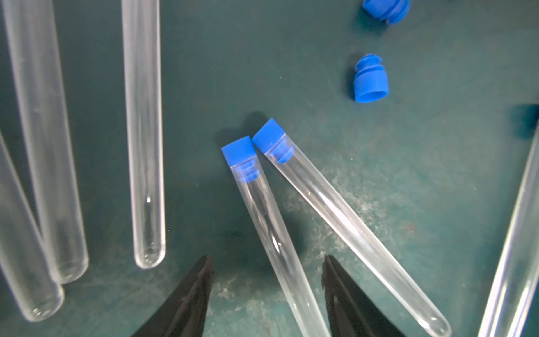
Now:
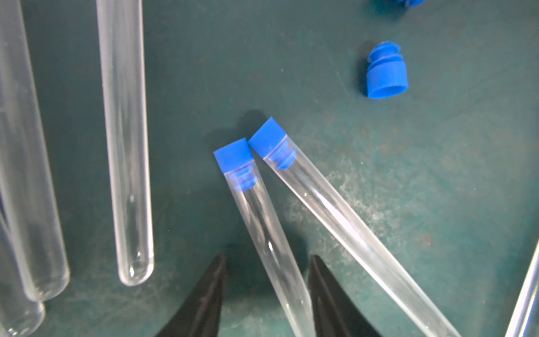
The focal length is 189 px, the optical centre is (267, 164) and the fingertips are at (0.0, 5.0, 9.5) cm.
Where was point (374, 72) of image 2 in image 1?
[360, 80]
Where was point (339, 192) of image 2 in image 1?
[333, 185]
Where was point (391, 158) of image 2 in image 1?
[377, 155]
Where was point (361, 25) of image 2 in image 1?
[349, 39]
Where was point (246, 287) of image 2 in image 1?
[249, 272]
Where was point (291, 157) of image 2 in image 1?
[289, 152]
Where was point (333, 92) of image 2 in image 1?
[325, 97]
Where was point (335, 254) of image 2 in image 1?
[329, 241]
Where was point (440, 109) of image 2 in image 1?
[418, 112]
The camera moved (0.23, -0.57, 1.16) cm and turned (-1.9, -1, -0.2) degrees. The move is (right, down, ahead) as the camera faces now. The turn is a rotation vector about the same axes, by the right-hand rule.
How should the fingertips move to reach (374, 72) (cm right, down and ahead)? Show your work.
Same point in image 1: (360, 80)
Lens distortion: small
Corrected for the turn = (360, 80) rotated by (1.9, 1, 0.2) degrees = (366, 72)
Disparity in x = 366 − 374 = -8 px, too small to triangulate
Estimated depth ≈ 8.5 cm
Right of the camera ≈ 4.8 cm
Down from the camera ≈ -3.9 cm
Offset = (right, down, depth) − fingertips = (4.8, -3.9, 8.5) − (0.0, 5.0, 9.5) = (4.8, -8.9, -1.0) cm
If I closed now, would that point be between the fingertips? no
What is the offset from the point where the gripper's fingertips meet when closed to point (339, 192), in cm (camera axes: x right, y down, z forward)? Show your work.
Same point in image 1: (333, 185)
Lens distortion: small
Corrected for the turn = (333, 185) rotated by (1.9, 1, 0.2) degrees = (336, 179)
Disparity in y = 179 − 192 = -13 px
Pixels from centre = 179 − 164 = 15 px
Depth = (focal length × move down − pixels from centre × move ahead) / disparity = (189 × (-0.57) − 15 × 1.16) / (-13) = (-107.73 − 17.4) / (-13) = -125.13 / (-13) = 9.6 cm
Right of the camera = (x − centre x) × depth / focal length = (339 − 267) × 9.6 / 189 = 3.7 cm
Down from the camera = (y − centre y) × depth / focal length = (192 − 164) × 9.6 / 189 = 1.4 cm
Offset = (right, down, depth) − fingertips = (3.7, 1.4, 9.6) − (0.0, 5.0, 9.5) = (3.7, -3.6, 0.1) cm
If I closed now, would that point be between the fingertips? no
